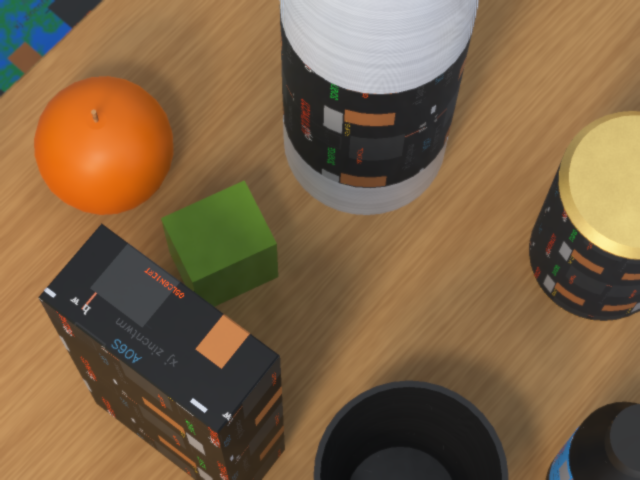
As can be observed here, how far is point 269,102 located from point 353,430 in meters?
0.204

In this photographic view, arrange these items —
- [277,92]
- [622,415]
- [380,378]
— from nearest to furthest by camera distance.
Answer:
[622,415], [380,378], [277,92]

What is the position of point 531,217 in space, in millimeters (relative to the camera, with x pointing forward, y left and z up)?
(830, -113, 12)

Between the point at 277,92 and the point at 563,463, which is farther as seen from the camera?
the point at 277,92

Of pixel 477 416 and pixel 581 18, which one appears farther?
pixel 581 18

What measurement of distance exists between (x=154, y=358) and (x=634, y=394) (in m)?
0.297

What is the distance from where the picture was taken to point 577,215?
28.15 inches

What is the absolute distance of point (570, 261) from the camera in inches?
29.56

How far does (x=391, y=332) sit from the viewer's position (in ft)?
2.653

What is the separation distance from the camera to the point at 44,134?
783 mm

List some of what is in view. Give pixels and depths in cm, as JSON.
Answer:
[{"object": "box", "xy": [168, 362], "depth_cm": 61.0}]

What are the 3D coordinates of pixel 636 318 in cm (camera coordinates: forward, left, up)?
(81.3, -16.5, -4.1)

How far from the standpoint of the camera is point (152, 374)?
0.608 m

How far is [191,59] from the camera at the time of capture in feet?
2.818

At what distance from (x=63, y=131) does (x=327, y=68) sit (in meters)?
0.167

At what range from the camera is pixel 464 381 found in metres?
0.801

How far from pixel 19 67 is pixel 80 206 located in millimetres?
908

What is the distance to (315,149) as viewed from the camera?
2.520 feet
